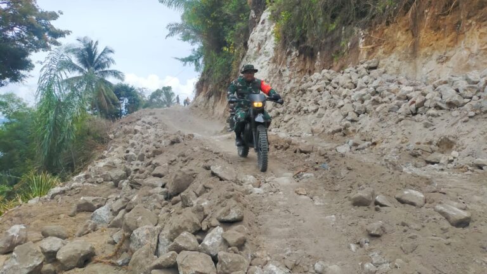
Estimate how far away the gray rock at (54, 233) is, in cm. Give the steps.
Edges: (40, 230), (68, 233)
Actual span ≈ 35.3 cm
Apparent span = √((68 − 40)² + (233 − 230)²) = 28 px
Focal length ≈ 300 px
Depth = focal length × actual span / apparent span = 300 × 35.3 / 28 = 378.2 cm
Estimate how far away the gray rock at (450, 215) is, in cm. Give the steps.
Edges: (434, 207), (470, 221)
Actual span ≈ 34.8 cm
Apparent span = √((470 − 434)² + (221 − 207)²) = 39 px
Depth = focal length × actual span / apparent span = 300 × 34.8 / 39 = 267.7 cm
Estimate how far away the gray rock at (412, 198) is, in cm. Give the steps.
Edges: (395, 195), (425, 202)
Actual span ≈ 32.0 cm
Apparent span = √((425 − 395)² + (202 − 195)²) = 31 px
Depth = focal length × actual span / apparent span = 300 × 32.0 / 31 = 309.7 cm
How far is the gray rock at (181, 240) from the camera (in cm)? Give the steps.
Edges: (168, 247), (199, 244)
Actual span ≈ 29.9 cm
Apparent span = √((199 − 168)² + (247 − 244)²) = 31 px
Depth = focal length × actual span / apparent span = 300 × 29.9 / 31 = 289.4 cm
